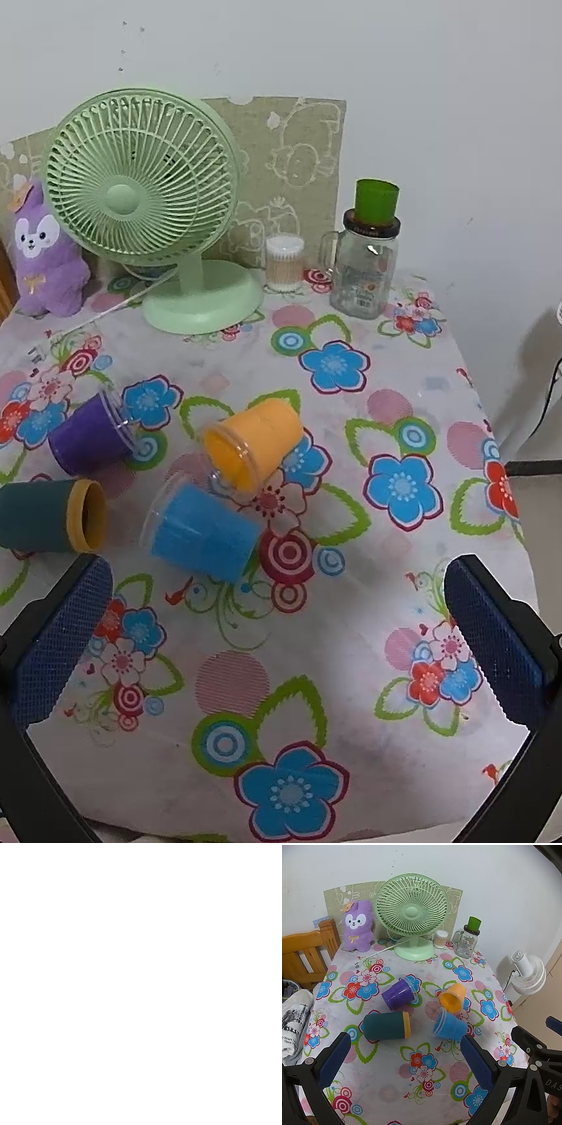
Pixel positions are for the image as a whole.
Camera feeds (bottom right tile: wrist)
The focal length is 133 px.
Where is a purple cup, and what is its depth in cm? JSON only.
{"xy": [398, 993], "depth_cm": 33.9}
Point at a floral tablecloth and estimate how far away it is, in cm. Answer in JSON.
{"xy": [386, 1088], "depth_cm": 24.9}
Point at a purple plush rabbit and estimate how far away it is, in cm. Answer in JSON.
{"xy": [358, 927], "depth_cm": 44.9}
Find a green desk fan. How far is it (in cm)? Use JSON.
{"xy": [412, 916], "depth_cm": 32.1}
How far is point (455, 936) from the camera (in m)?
0.547
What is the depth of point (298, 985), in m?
0.713
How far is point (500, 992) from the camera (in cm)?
43.5
